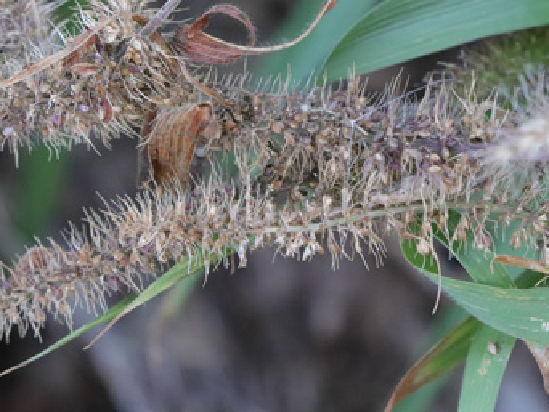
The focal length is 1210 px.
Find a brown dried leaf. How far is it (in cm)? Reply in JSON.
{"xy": [212, 44], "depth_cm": 18.3}
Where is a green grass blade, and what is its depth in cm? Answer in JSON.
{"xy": [121, 308], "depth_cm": 19.0}
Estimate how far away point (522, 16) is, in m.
0.21
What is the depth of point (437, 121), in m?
0.17
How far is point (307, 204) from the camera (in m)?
0.18
